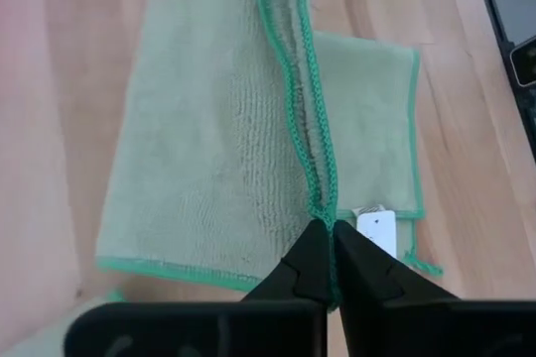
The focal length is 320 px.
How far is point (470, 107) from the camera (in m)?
0.318
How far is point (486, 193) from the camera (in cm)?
30.6
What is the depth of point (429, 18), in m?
0.319
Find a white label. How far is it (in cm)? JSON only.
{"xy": [375, 223], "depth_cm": 25.8}
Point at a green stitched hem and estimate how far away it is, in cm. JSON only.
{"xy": [175, 272], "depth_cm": 20.4}
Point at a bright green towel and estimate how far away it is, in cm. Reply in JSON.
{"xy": [216, 196], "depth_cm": 21.2}
